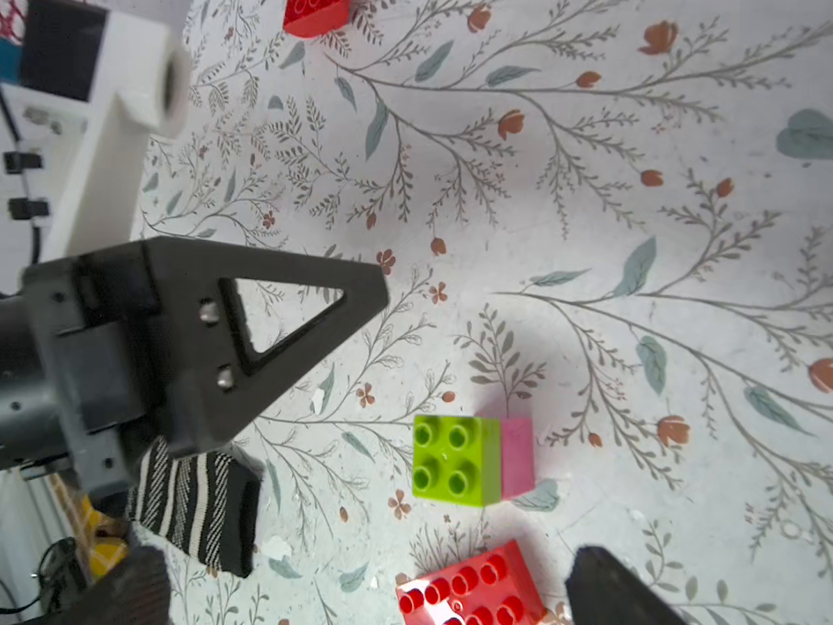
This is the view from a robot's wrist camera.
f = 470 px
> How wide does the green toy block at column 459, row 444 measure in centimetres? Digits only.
3.5
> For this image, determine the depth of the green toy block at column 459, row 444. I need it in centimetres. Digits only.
18.6
